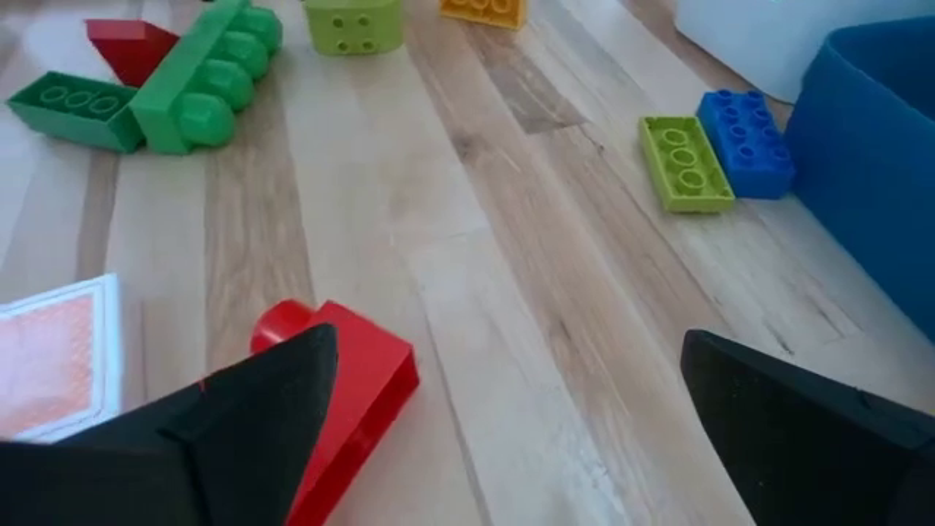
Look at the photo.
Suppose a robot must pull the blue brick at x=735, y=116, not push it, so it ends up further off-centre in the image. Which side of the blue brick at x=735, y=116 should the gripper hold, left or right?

right

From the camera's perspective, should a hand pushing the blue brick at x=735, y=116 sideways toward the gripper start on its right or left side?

right

